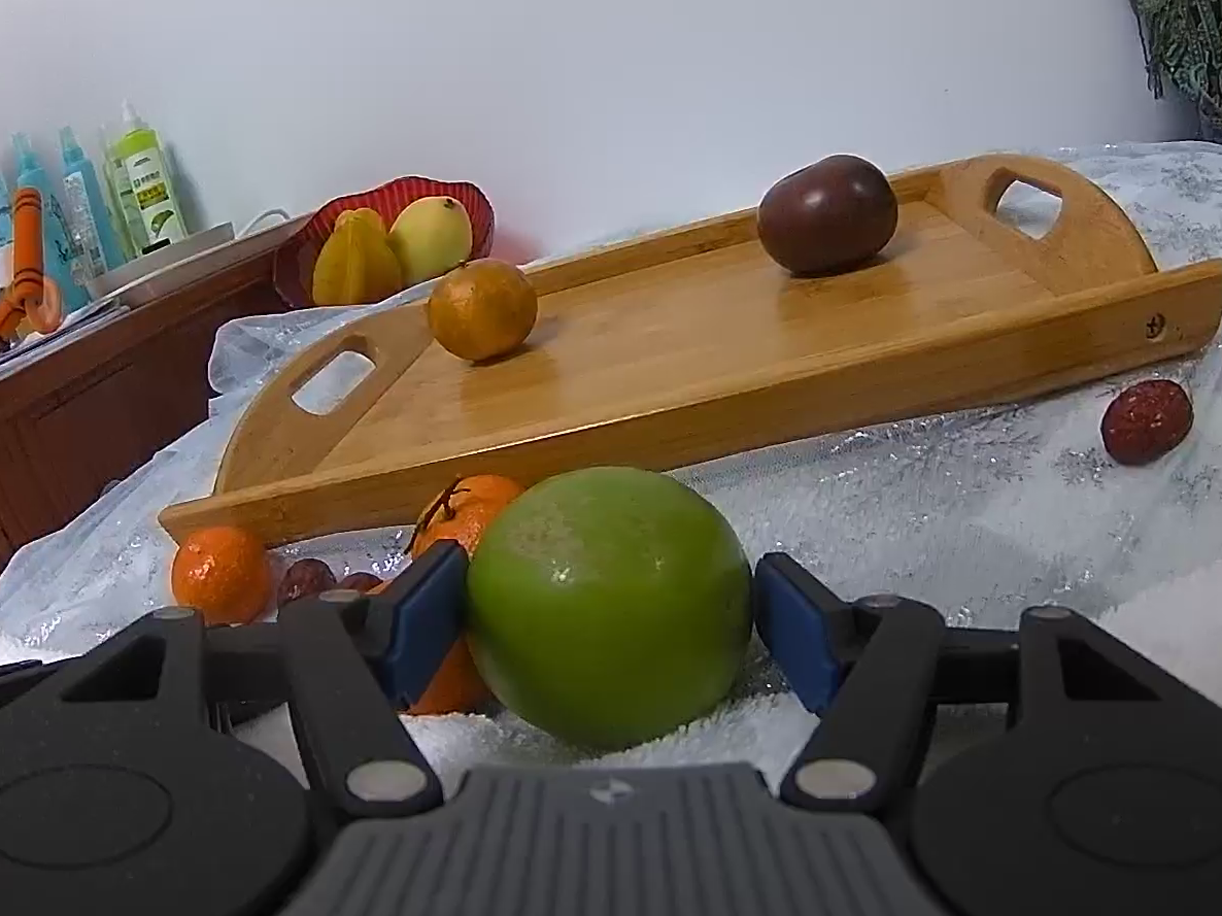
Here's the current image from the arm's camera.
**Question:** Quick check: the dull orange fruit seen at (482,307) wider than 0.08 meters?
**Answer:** No.

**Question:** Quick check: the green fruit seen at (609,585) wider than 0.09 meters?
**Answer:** No.

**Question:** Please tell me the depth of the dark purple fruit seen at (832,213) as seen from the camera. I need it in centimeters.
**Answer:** 31.7 centimeters.

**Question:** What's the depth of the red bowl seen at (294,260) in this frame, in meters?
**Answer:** 0.698 meters.

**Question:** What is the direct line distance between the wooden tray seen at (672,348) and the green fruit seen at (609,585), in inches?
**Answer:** 7.9 inches.

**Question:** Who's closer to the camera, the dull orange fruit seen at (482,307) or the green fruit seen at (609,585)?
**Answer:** The green fruit.

